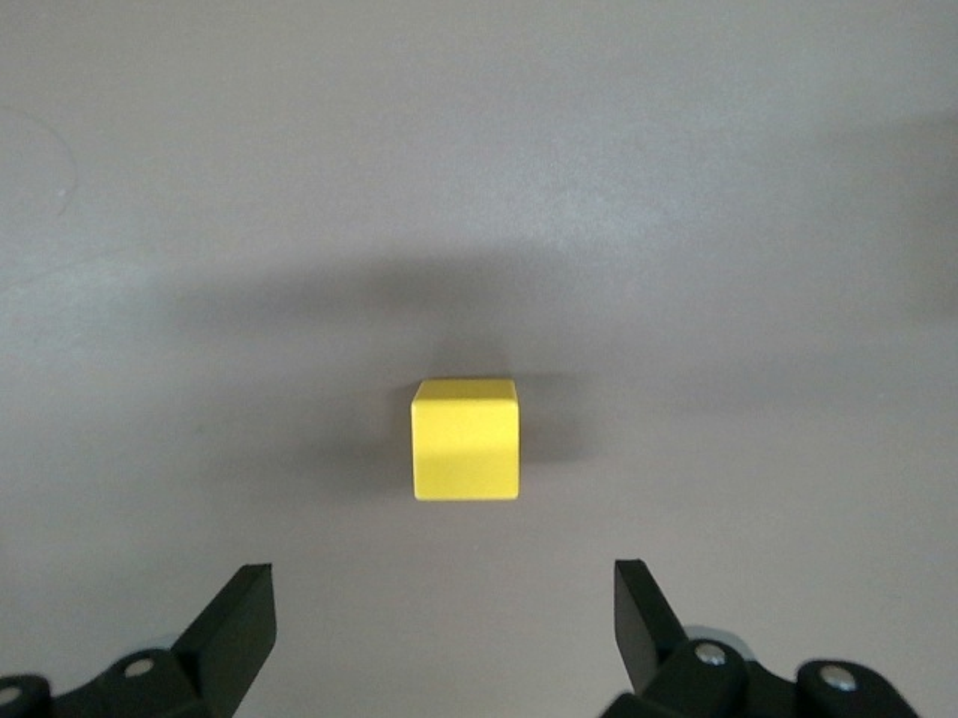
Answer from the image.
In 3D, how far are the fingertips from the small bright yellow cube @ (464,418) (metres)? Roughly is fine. 0.11 metres
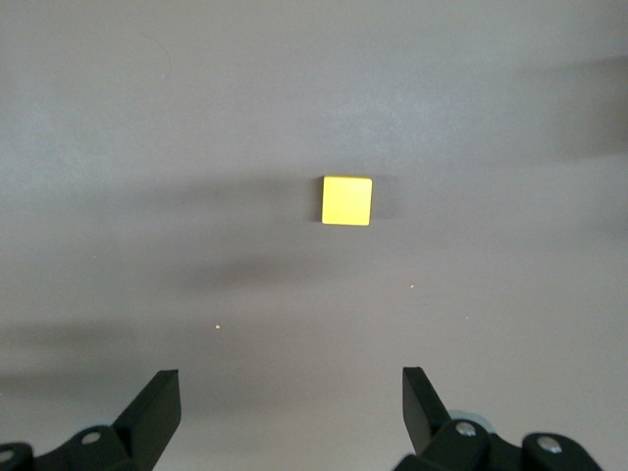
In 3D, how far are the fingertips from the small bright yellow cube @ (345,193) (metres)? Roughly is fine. 0.26 metres
